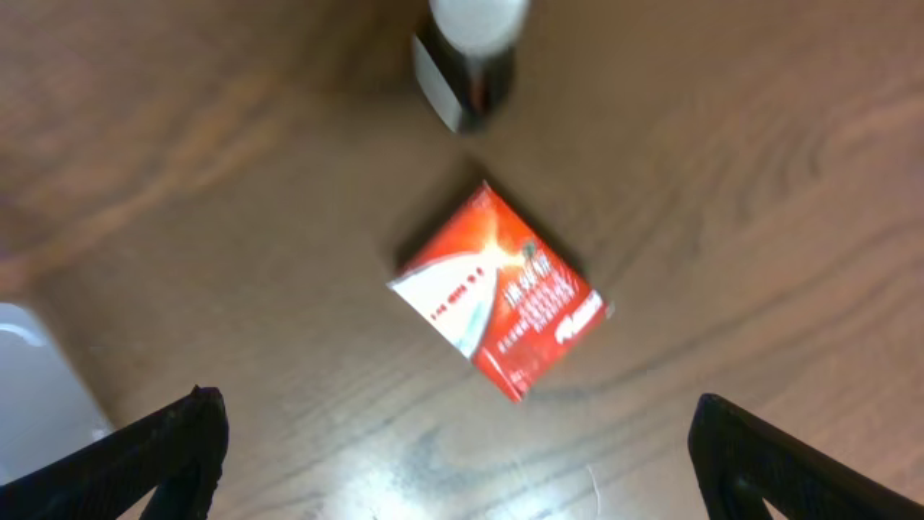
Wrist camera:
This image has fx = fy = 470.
Who's closer to the camera, the bottle or the red box? Looking at the bottle and the red box, the camera sits closer to the bottle.
Tell me if the red box is wider than 120mm. Return a boolean. False
What is the Euclidean distance between the bottle @ (468, 46) and the red box @ (497, 306)? The distance from the bottle to the red box is 118mm.
